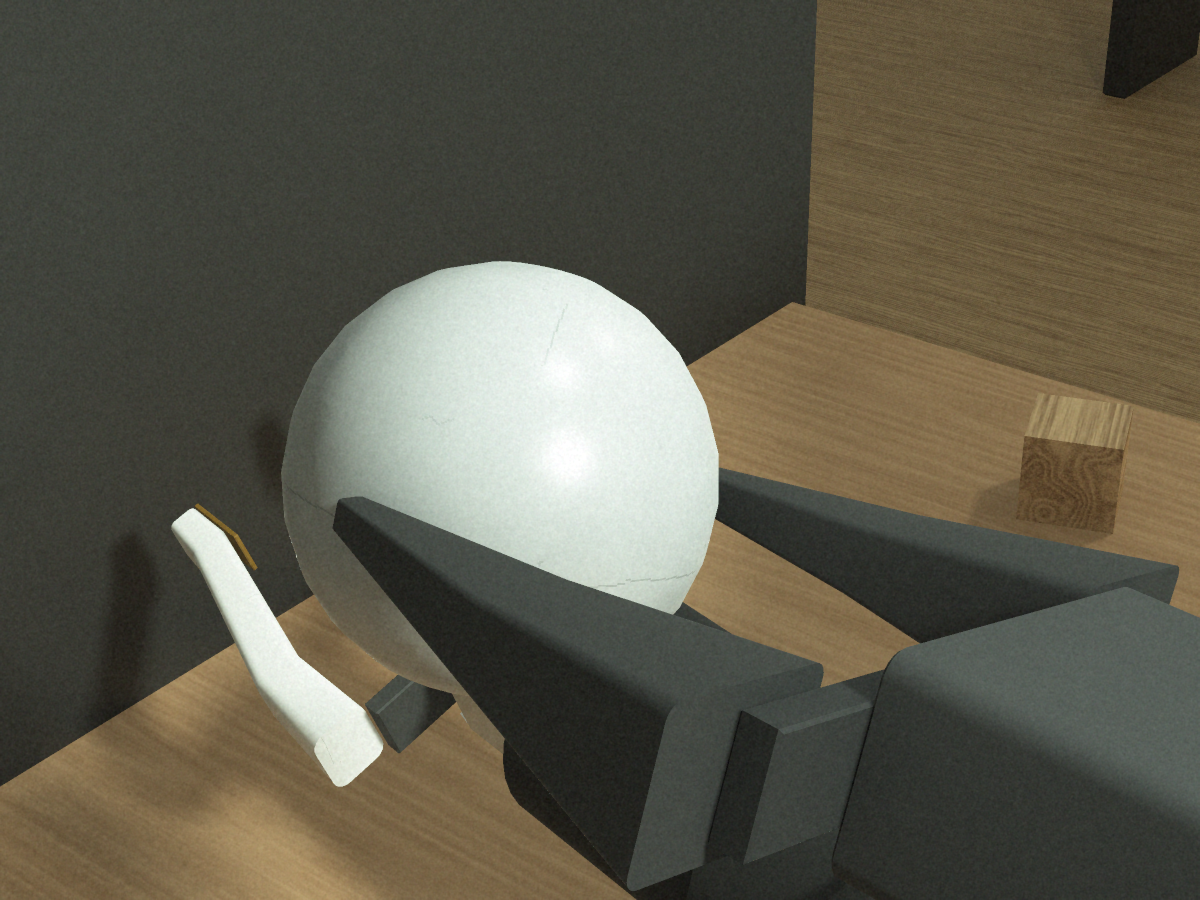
[INFO] further back: the spot at column 1063, row 760 or the ball near column 502, row 444: The ball near column 502, row 444.
[INFO] distance between the block near column 1074, row 462 and the ball near column 502, row 444: 534 millimeters.
[INFO] farther of the block near column 1074, row 462 and the spot at column 1054, row 19: The spot at column 1054, row 19.
